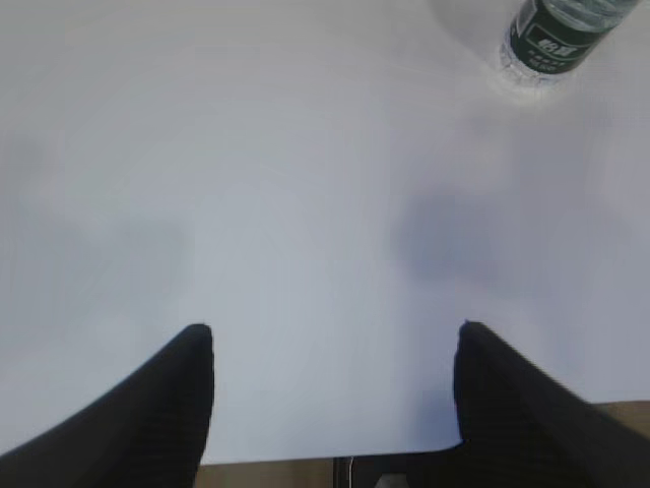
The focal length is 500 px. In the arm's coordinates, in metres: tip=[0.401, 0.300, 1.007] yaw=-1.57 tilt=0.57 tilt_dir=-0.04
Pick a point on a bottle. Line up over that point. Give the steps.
Bottle: at (551, 36)
Going straight down, the gripper lands at: (320, 340)
Gap right in the picture ≈ 0.145 m
Gap up in the picture ≈ 0.195 m
Picture right, in the arm's axes = (cos(yaw), sin(yaw)) = (cos(-1.57), sin(-1.57)) = (0.001, -1.000)
Picture up, in the arm's axes = (-sin(yaw), cos(yaw)) = (1.000, 0.001)
Move = gap right × picture right + gap up × picture up = 0.145 × (0.001, -1.000) + 0.195 × (1.000, 0.001) = (0.195, -0.145) m
Goal = tip + move = (0.401, 0.300) + (0.195, -0.145) = (0.596, 0.155) m
Length of the move = √(0.195² + (-0.145)²) = 0.243 m
Lined up to begin with (within 0.02 m)? 0.243 ≥ 0.02, so no
